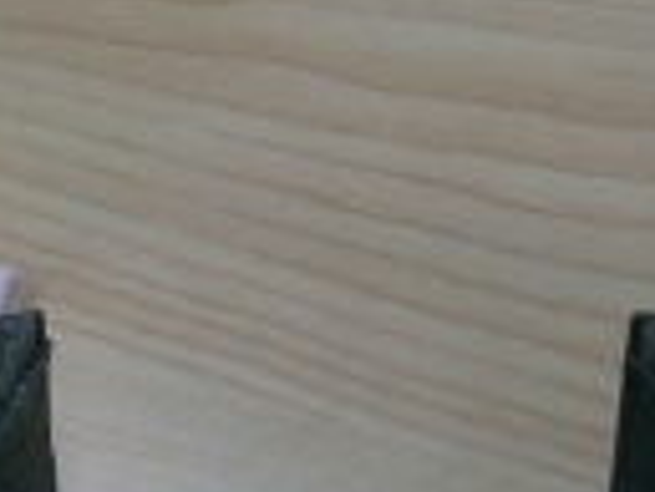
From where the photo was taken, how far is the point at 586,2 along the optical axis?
20.9cm

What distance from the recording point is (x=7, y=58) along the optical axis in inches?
9.04

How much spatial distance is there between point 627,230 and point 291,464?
63mm

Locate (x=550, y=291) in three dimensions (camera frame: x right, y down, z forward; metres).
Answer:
(0.033, 0.007, 0.167)

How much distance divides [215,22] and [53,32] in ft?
0.117

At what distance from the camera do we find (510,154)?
187 millimetres

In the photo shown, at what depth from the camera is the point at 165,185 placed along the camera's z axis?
0.645 feet

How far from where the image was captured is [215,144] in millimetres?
201

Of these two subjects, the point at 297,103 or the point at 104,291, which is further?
the point at 297,103

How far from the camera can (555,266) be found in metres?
0.170

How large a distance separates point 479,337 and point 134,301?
5.6cm

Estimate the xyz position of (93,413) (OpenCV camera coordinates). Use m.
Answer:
(-0.036, 0.026, 0.166)

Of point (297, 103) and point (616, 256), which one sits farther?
point (297, 103)

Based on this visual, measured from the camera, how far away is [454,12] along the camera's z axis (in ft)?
0.702

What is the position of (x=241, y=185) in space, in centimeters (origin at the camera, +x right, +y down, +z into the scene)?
(-1.5, -1.0, 19.3)

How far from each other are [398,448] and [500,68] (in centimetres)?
7.9

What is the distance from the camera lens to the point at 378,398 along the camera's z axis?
0.160 metres

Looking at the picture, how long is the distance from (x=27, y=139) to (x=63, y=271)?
0.037m

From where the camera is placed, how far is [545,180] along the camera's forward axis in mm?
182

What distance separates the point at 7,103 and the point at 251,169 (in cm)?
5.8
